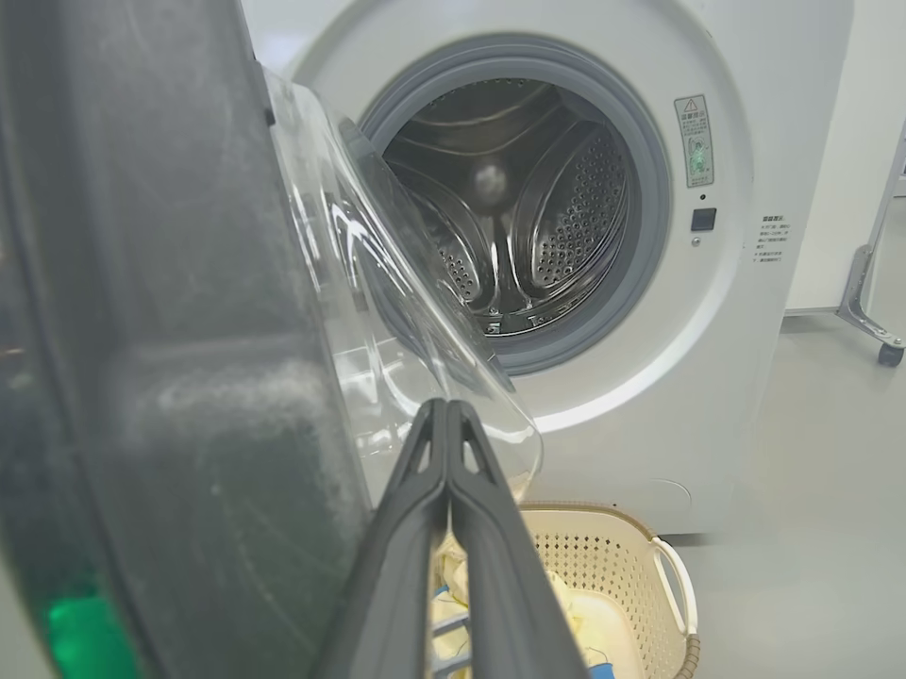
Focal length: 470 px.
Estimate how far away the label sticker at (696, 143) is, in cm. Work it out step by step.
Physical span ≈ 8.1 cm
Edges: (689, 97), (703, 184)
Apparent span = √((703 - 689)² + (184 - 97)²) = 88 px
Distance = focal length × physical span / apparent span = 470 × 8.1 / 88 = 43.3 cm
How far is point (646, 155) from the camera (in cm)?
42.8
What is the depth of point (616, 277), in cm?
50.3
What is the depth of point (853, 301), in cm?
109.6
